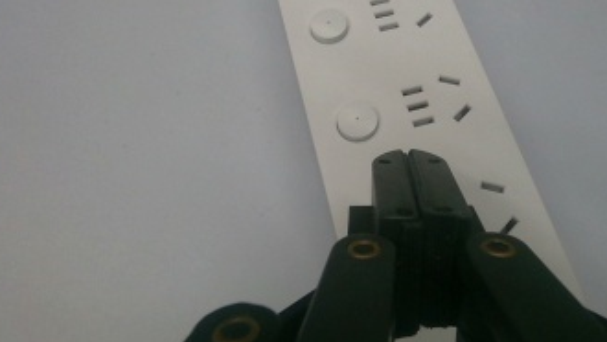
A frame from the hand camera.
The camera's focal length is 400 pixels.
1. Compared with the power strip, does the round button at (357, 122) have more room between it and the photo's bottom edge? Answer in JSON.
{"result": "no"}
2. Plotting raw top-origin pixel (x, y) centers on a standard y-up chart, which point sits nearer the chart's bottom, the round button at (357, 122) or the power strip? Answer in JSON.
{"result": "the power strip"}
